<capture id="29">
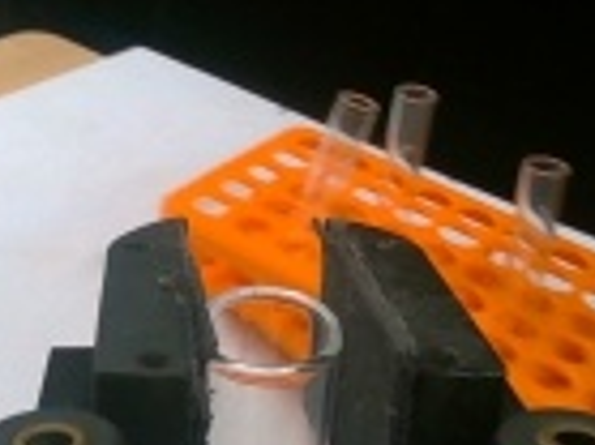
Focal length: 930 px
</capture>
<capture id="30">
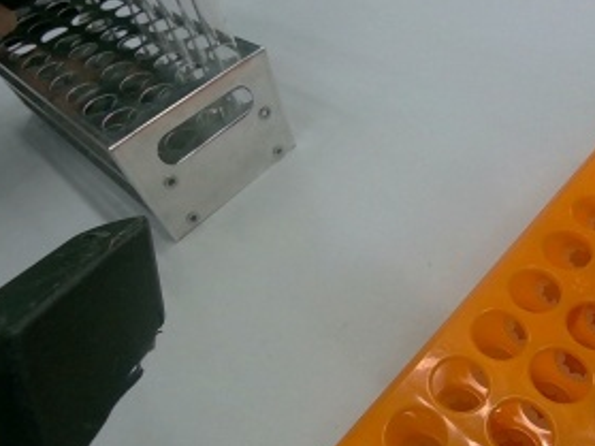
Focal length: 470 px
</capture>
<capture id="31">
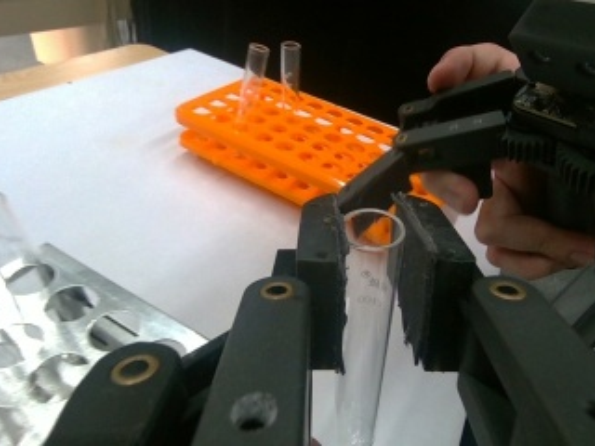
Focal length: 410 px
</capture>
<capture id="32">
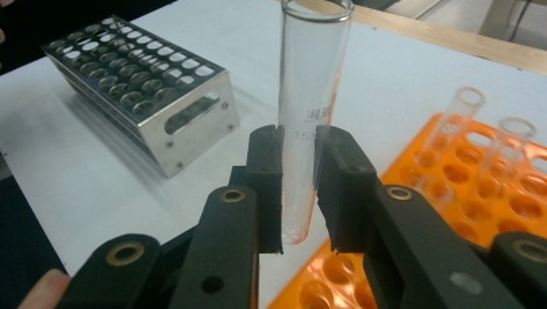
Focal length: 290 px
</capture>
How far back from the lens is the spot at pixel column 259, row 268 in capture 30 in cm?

26.0 centimeters

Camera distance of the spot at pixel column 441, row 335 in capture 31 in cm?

8.0 centimeters

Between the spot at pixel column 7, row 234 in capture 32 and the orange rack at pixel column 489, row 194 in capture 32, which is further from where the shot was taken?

the spot at pixel column 7, row 234 in capture 32

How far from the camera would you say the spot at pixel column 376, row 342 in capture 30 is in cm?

21.2 centimeters

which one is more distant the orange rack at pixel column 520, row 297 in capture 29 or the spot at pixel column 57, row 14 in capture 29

the spot at pixel column 57, row 14 in capture 29

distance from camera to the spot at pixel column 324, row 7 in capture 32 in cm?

7.0 centimeters

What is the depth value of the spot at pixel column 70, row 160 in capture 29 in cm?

51.9 centimeters

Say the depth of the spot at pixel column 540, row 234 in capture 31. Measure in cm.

19.1 centimeters

